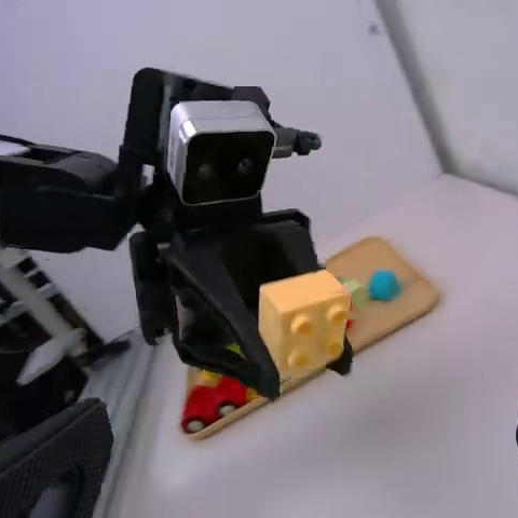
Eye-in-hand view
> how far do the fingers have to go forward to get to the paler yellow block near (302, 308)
71mm
